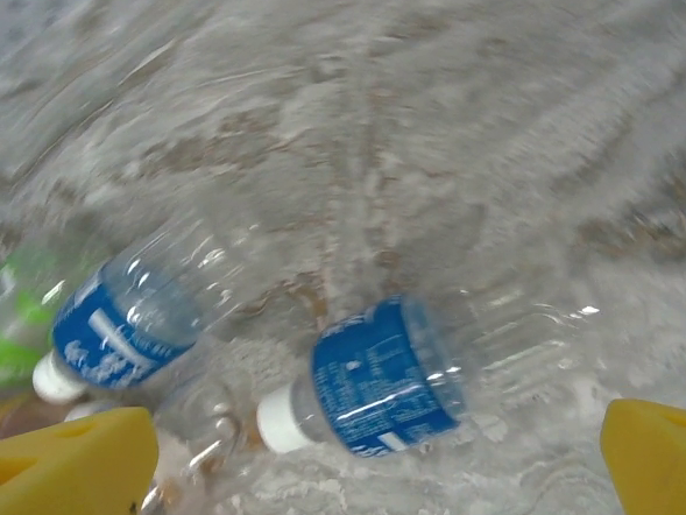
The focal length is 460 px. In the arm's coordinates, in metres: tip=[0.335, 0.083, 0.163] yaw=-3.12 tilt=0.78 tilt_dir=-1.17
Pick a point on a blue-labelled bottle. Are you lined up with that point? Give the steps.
Blue-labelled bottle: at (379, 375)
Where the gripper would land if lowered vertically: (469, 400)
Error right in the image ~ -0.029 m
Error up in the image ~ 0.011 m
Image right, in the arm's axes = (cos(yaw), sin(yaw)) = (cos(-3.12), sin(-3.12)) = (-1.000, -0.022)
Image up, in the arm's axes = (-sin(yaw), cos(yaw)) = (0.022, -1.000)
Move = error right * image right + error up * image up = -0.029 * (-1.000, -0.022) + 0.011 * (0.022, -1.000) = (0.029, -0.010) m
Target = tip + move = (0.335, 0.083) + (0.029, -0.010) = (0.364, 0.073) m
Distance to move = sqrt(0.029**2 + (-0.010)**2) = 0.031 m
Lined up (within 0.02 m)? 0.031 >= 0.02, so no
